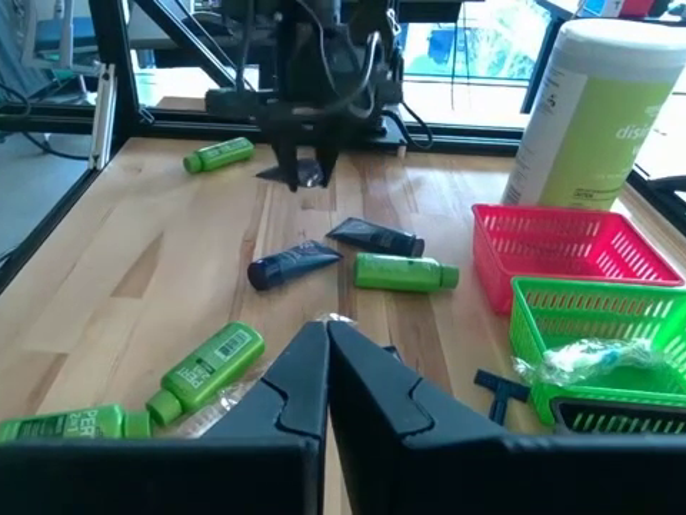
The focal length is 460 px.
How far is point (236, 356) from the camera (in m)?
0.35
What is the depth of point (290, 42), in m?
0.37
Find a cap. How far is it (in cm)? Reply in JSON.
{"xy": [162, 405], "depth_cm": 31.5}
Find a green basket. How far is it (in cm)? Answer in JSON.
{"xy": [566, 312], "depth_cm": 38.7}
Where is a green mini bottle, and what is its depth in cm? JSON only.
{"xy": [385, 272], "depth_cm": 43.5}
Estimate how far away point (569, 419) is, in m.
0.29
